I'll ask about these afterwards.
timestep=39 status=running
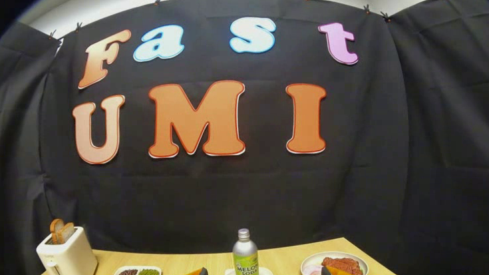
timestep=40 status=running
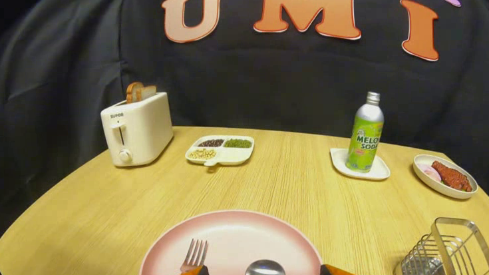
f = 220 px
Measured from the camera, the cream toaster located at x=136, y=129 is 18 in away.
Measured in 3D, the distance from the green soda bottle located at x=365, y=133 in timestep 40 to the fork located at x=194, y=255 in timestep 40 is 16 in.
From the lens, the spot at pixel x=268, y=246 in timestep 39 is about 30 in away.
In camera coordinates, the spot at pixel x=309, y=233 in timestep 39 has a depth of 30 in.
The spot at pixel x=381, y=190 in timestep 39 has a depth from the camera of 30 in.
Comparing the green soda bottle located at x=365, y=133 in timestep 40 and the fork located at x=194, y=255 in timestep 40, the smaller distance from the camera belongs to the fork.
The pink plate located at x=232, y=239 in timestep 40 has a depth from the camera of 10 in.
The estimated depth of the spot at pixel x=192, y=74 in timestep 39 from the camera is 32 in.
